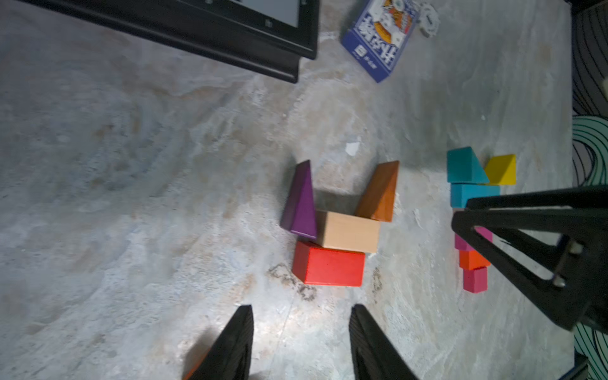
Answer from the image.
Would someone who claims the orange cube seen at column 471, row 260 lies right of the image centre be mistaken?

no

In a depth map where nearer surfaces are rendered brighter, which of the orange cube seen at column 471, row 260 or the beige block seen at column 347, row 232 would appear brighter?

the beige block

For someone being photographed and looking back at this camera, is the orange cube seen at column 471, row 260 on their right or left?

left

